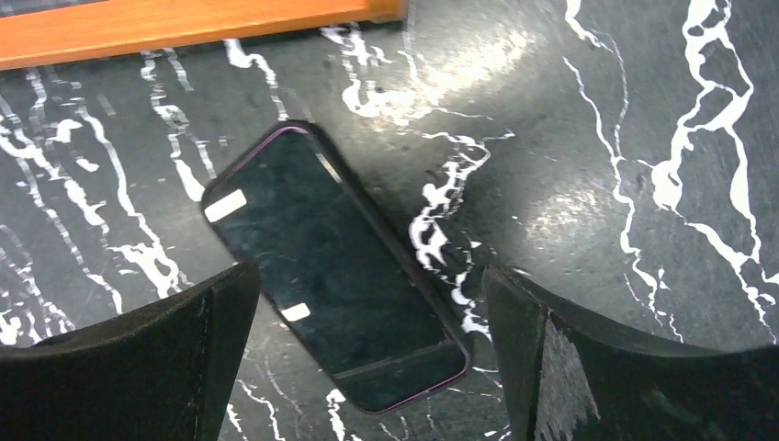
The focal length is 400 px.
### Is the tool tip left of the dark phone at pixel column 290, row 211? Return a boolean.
false

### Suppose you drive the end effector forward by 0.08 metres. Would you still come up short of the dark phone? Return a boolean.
false

